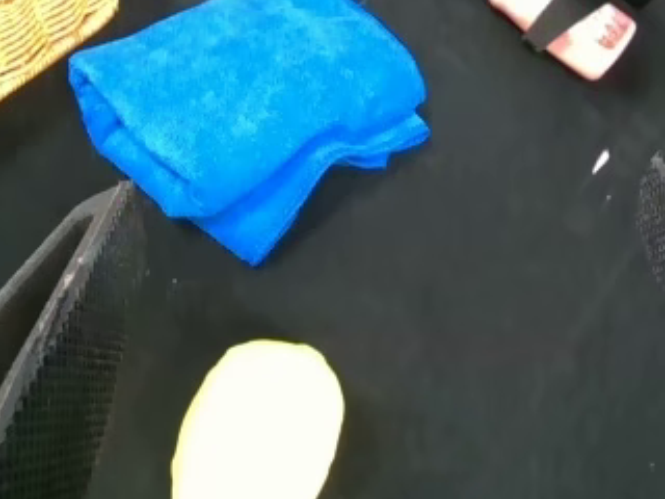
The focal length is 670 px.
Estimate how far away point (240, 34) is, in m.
0.339
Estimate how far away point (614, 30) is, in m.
0.410
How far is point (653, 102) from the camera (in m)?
0.436
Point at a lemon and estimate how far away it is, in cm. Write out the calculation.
Position in the image: (256, 441)
Edges: (180, 424), (331, 464)
Size in the image = √((331 - 180)² + (464 - 424)²) = 156 px
Physical size ≈ 5.9 cm
Depth = focal length · physical size / size in the image = 670 · 5.9 / 156 = 25.3 cm
